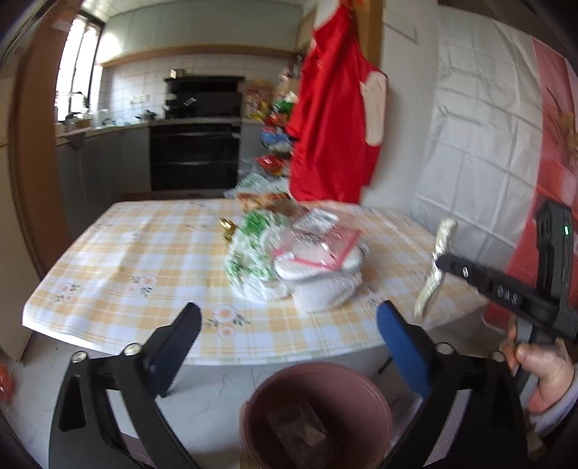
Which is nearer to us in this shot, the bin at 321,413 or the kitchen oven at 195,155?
bin
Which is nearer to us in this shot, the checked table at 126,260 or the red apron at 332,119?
checked table
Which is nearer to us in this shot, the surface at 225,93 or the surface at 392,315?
surface at 392,315
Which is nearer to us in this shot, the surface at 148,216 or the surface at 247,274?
surface at 247,274
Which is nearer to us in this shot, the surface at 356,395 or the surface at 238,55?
surface at 356,395
